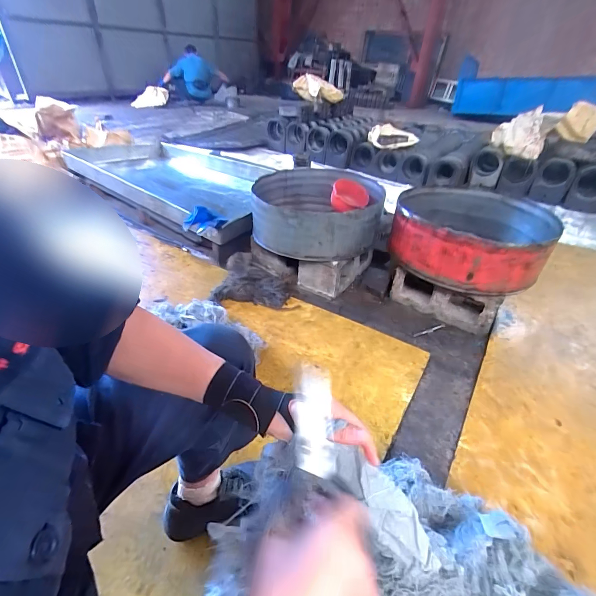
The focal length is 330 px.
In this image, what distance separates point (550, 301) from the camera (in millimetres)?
1319

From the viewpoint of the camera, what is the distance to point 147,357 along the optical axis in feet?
1.182

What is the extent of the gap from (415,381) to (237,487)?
23.79 inches

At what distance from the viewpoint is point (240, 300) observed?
1.336 metres

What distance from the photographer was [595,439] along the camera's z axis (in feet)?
2.952

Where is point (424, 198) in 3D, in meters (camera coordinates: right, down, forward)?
(0.528, -0.415, 1.381)

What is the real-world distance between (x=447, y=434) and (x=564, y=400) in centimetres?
41.0

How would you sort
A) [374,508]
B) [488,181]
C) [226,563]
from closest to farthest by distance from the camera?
[374,508] → [226,563] → [488,181]

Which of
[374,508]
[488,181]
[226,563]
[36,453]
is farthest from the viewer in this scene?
[488,181]

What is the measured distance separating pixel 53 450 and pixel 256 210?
1214 millimetres

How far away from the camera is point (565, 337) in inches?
46.93

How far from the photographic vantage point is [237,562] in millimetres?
467

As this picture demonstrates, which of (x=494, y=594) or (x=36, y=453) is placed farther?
(x=494, y=594)

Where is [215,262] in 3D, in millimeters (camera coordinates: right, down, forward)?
(-402, -173, 1610)

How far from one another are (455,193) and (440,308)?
1.585 ft

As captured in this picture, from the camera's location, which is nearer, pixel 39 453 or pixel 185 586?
pixel 39 453

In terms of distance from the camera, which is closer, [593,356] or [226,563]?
[226,563]

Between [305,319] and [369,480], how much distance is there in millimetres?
879

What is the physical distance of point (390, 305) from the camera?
4.283 feet

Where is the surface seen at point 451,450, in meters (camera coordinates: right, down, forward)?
(0.398, 0.395, 0.858)

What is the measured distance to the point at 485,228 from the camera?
1.304 metres

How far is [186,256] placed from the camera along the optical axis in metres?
1.607

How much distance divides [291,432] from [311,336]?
84.4 cm
